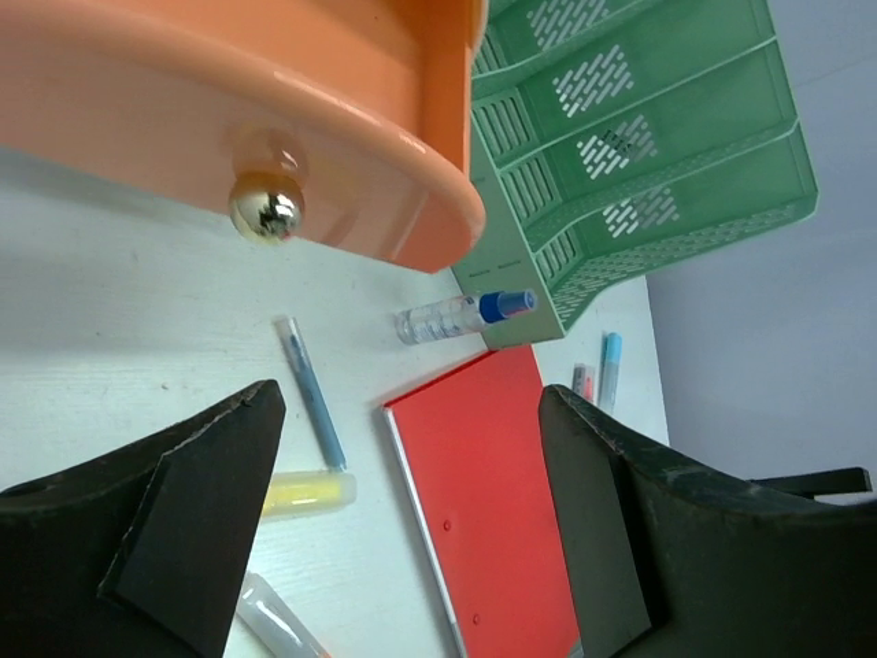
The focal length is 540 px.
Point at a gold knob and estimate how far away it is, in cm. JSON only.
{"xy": [266, 202], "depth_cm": 16.0}
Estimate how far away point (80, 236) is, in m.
0.306
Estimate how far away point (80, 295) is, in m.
0.301
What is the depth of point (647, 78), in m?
0.581
